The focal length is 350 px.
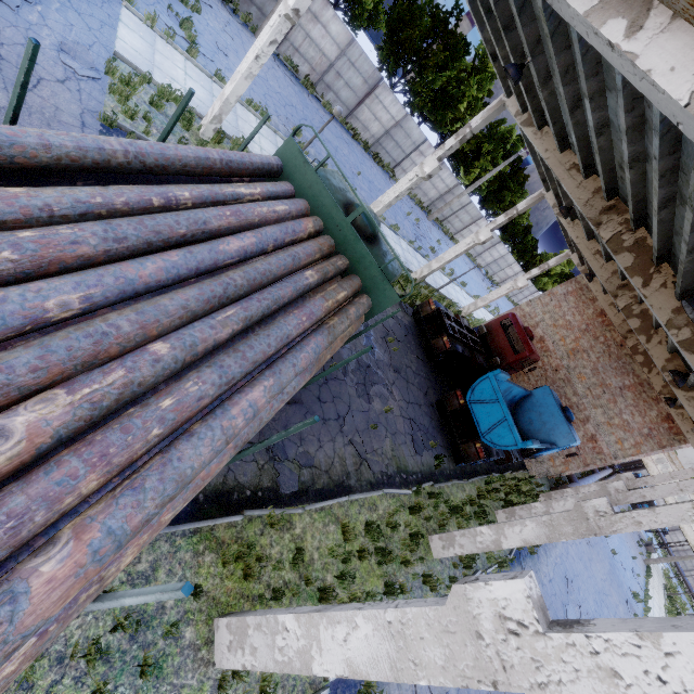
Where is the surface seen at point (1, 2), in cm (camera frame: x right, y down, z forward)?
(-746, -744, 750)

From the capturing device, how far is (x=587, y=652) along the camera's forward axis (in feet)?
8.47

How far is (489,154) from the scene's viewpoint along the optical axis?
33250 millimetres

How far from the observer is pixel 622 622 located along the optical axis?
8.63 ft

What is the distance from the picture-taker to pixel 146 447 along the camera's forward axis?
2.48 metres

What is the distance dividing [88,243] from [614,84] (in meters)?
8.48

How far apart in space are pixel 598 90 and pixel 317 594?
11.1 metres

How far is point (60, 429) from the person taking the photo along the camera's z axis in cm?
212

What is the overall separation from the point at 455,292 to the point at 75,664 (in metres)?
27.9

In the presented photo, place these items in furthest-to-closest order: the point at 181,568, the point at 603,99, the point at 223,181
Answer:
the point at 603,99 > the point at 181,568 > the point at 223,181

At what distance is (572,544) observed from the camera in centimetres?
2122

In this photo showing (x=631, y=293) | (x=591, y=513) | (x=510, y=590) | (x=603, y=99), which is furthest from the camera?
(x=631, y=293)

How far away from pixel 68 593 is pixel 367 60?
91.1 ft

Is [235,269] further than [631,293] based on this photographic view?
No

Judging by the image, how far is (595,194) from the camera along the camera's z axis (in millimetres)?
9578

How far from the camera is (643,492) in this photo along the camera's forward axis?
474 inches

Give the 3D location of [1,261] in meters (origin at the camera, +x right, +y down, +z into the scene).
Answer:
(-2.25, -0.55, 2.26)

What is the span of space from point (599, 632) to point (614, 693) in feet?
1.15

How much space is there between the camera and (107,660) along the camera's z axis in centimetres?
434

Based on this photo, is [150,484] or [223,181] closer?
[150,484]

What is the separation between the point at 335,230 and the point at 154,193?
10.5 ft

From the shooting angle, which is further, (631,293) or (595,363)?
(595,363)

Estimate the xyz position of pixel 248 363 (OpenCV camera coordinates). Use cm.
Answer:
(-97, 17, 342)
